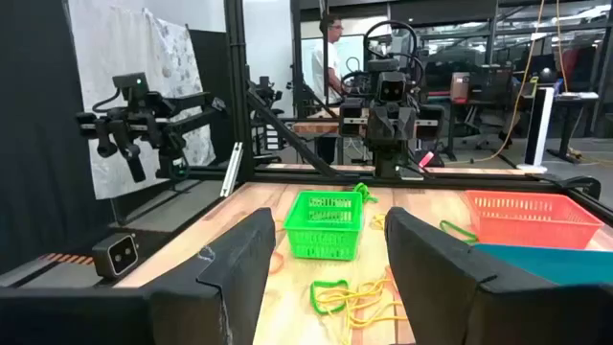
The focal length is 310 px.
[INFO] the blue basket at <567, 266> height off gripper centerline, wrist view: down: 16.3 cm
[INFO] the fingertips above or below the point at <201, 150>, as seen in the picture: below
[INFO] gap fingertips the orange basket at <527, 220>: 44.3 cm
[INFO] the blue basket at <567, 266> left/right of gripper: right
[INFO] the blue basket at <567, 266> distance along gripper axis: 18.5 cm
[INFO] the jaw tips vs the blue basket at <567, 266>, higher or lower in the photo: higher
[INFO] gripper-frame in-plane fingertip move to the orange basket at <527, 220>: right: 29.9 cm and down: 16.2 cm
